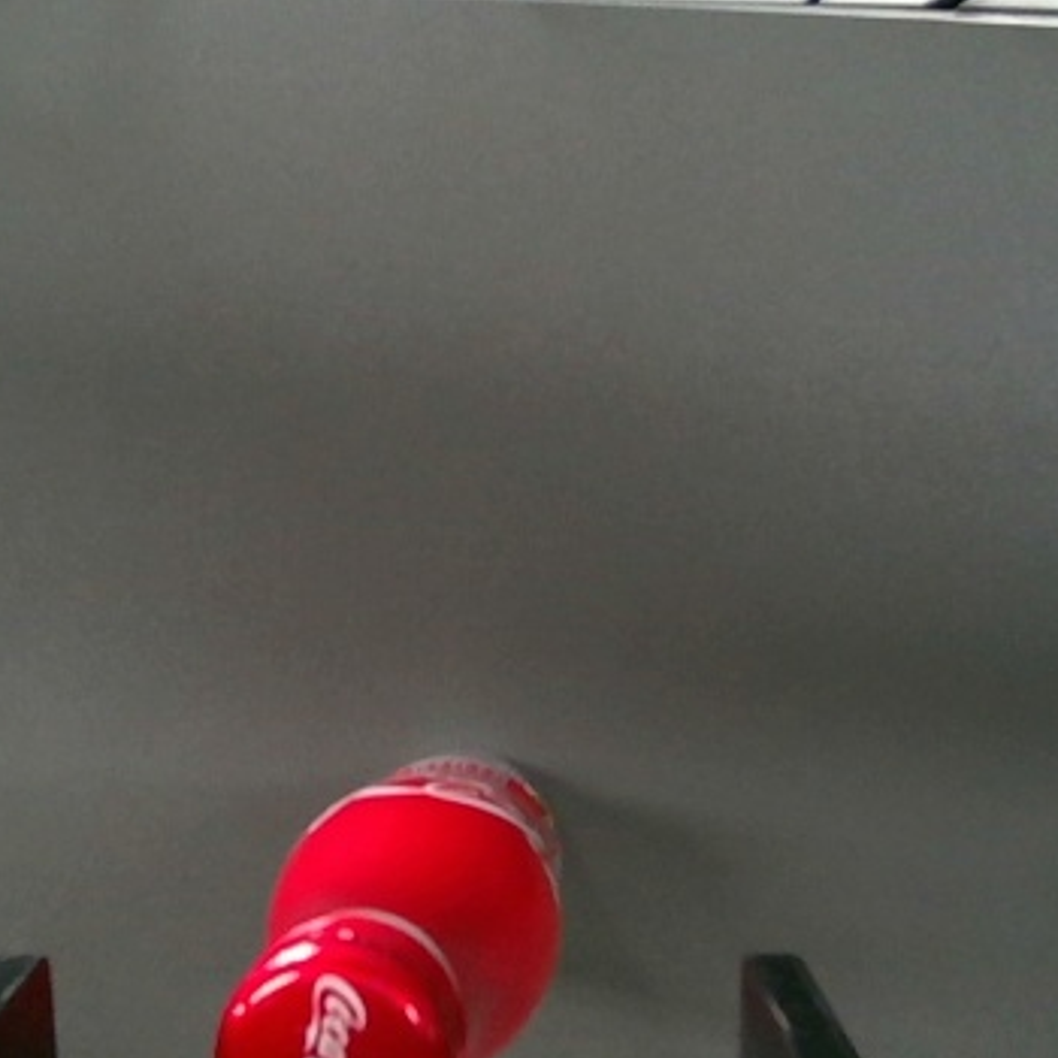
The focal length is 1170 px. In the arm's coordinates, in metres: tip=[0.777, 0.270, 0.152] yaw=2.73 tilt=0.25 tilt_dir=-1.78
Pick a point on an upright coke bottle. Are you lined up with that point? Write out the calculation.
Upright coke bottle: pixel (388, 993)
Going straight down, the gripper lands at: (385, 976)
Error right in the picture ≈ 0.002 m
Error up in the picture ≈ 0.001 m
Picture right, in the arm's axes = (cos(yaw), sin(yaw)) = (cos(2.73), sin(2.73)) = (-0.916, 0.400)
Picture up, in the arm's axes = (-sin(yaw), cos(yaw)) = (-0.400, -0.916)
Move = error right * picture right + error up * picture up = 0.002 * (-0.916, 0.400) + 0.001 * (-0.400, -0.916) = (-0.002, 0.000) m
Goal = tip + move = (0.777, 0.270) + (-0.002, 0.000) = (0.775, 0.270) m
Length of the move = sqrt((-0.002)^2 + 0.000^2) = 0.002 m
Lined up (within 0.02 m)? 0.002 < 0.02, so yes
